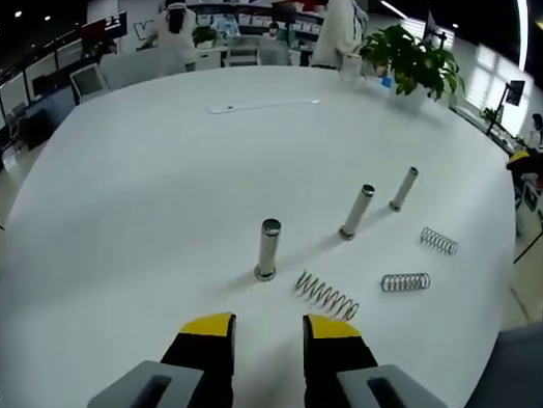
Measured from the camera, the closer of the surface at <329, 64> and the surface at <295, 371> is the surface at <295, 371>.
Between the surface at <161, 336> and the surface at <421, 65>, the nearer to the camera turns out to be the surface at <161, 336>.
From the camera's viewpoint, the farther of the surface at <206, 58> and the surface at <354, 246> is the surface at <206, 58>.
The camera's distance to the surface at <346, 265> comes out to 18.2 cm.
